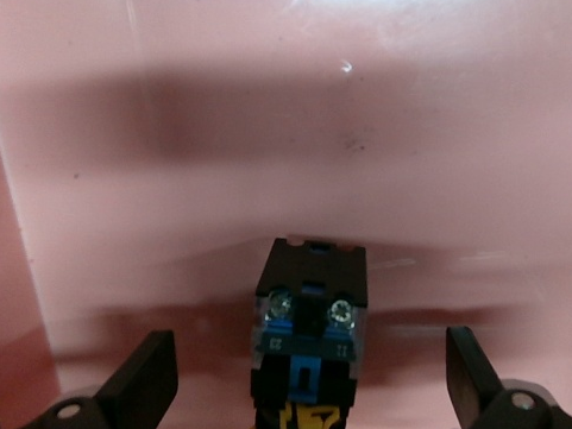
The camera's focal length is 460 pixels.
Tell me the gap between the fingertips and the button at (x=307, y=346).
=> Approximately 0.044 metres.
